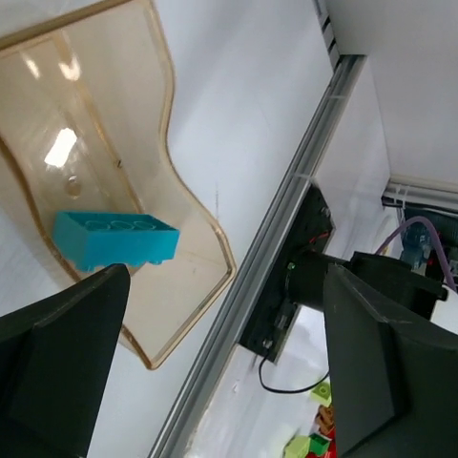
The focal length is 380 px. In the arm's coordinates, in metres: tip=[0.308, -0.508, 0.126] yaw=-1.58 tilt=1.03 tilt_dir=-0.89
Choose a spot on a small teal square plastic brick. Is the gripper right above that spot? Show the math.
Small teal square plastic brick: pixel (92, 239)
Spot straight below the gripper: (111, 240)
Gap right in the picture: about -0.010 m
Gap up in the picture: about 0.003 m
Picture right, in the arm's axes = (cos(yaw), sin(yaw)) = (cos(-1.58), sin(-1.58)) = (-0.009, -1.000)
Picture up, in the arm's axes = (-sin(yaw), cos(yaw)) = (1.000, -0.009)
Move = gap right * picture right + gap up * picture up = -0.010 * (-0.009, -1.000) + 0.003 * (1.000, -0.009) = (0.003, 0.010) m
New position = tip + move = (0.308, -0.508) + (0.003, 0.010) = (0.311, -0.498) m
Distance to move = sqrt(0.003^2 + 0.010^2) = 0.010 m
Lined up (within 0.02 m)? 0.010 < 0.02, so yes
